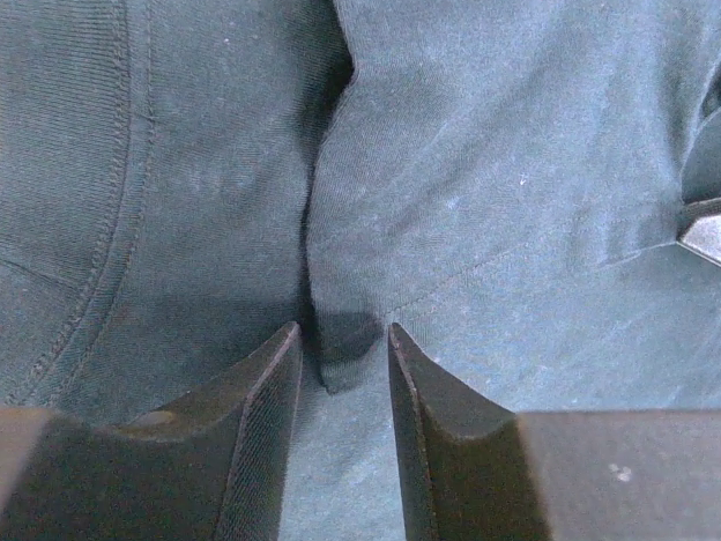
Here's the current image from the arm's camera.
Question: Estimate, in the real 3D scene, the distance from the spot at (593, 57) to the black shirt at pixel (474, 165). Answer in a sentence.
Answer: A string stretched from the spot at (593, 57) to the black shirt at pixel (474, 165) would measure 0.057 metres.

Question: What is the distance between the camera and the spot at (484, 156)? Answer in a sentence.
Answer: The z-distance from the camera to the spot at (484, 156) is 0.155 metres.

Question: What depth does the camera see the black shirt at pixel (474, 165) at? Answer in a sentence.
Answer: Relative to the camera, the black shirt at pixel (474, 165) sits at a depth of 0.155 metres.

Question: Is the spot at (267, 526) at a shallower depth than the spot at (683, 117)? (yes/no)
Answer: yes

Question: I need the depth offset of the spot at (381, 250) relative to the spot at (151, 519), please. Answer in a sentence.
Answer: The depth of the spot at (381, 250) exceeds that of the spot at (151, 519) by 0.101 metres.

